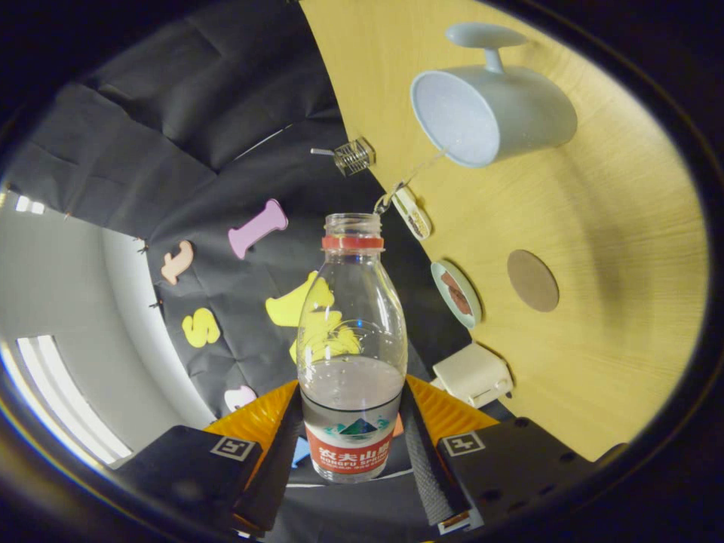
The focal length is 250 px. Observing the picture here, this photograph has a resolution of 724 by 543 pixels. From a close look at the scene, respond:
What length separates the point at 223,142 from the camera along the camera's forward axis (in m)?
0.827

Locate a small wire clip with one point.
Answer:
[354, 156]

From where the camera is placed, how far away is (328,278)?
4.35 inches

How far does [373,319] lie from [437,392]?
58mm

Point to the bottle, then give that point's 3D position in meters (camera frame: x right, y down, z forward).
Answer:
(351, 347), at (-0.004, 0.038, 0.103)

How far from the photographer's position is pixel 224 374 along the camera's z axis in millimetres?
975

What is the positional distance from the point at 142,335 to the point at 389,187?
5.976 ft

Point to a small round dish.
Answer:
[456,293]

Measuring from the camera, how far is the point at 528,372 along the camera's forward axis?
387 mm

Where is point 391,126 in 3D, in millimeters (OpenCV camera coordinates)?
(63, -332, 410)

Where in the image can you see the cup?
[492,113]

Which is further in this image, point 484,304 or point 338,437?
point 484,304

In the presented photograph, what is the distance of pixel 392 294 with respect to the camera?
116 mm

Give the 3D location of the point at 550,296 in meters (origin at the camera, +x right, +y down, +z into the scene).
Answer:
(0.241, 0.033, 0.246)

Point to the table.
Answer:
[612, 226]

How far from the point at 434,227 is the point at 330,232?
1.639ft

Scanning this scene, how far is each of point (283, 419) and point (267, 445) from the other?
0.88 inches

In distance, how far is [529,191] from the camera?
20.0cm

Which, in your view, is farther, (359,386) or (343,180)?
(343,180)

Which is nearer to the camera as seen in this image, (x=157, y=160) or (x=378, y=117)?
(x=378, y=117)

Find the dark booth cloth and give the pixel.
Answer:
(197, 113)

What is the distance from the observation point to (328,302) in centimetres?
10.7

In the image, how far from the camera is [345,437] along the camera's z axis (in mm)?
98
